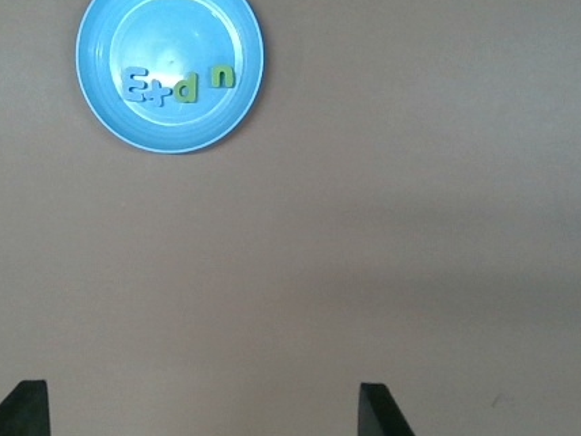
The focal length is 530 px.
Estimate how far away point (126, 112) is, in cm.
57.9
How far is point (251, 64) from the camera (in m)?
0.562
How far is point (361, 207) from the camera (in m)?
0.595
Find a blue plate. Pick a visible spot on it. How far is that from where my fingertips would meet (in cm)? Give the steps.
Where the fingertips would meet: pixel (203, 412), depth ≈ 16.4 cm
Blue plate: pixel (170, 55), depth ≈ 57.4 cm
Ahead = object depth - fingertip depth = 57.4 - 16.4 = 41.0 cm
Right of the fingertips ≈ -6.2 cm
Down from the fingertips ≈ -23.5 cm
Straight-line distance = √(ahead² + right² + down²) = √(41.0² + (-6.2)² + (-23.5)²) = 47.7 cm
